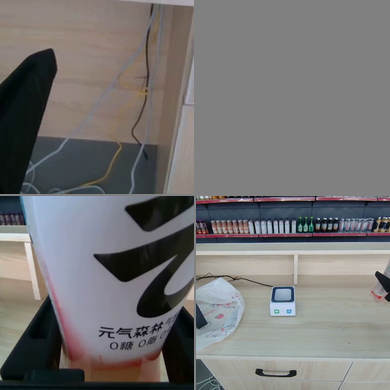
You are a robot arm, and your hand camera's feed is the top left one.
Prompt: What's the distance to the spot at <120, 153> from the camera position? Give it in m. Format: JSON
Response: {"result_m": 1.26}

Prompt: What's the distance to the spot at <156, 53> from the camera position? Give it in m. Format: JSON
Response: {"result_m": 0.93}

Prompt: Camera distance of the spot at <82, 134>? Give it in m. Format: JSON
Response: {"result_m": 1.31}

